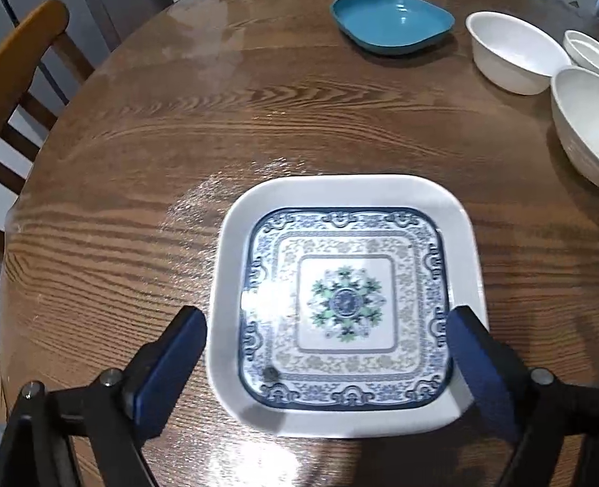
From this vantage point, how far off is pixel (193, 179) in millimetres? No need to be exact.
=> 242
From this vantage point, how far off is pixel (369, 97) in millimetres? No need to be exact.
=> 256
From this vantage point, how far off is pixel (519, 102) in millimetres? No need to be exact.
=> 239
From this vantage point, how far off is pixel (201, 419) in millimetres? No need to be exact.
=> 169
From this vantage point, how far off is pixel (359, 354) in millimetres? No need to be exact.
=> 171
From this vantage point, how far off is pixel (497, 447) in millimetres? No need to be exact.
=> 137
